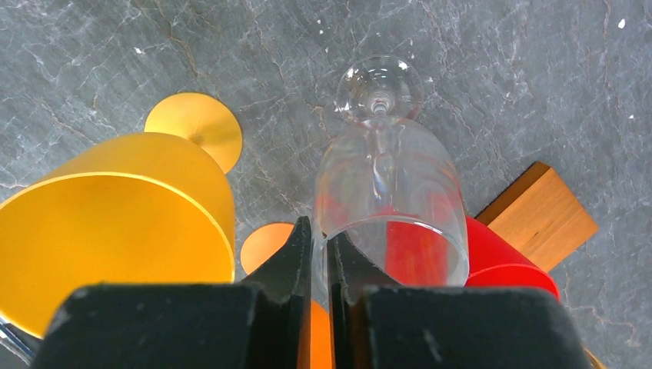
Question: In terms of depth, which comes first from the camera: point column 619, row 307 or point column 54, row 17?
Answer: point column 54, row 17

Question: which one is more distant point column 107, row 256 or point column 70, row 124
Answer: point column 70, row 124

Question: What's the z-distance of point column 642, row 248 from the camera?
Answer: around 423 mm

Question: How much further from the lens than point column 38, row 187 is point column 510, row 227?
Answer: around 228 mm

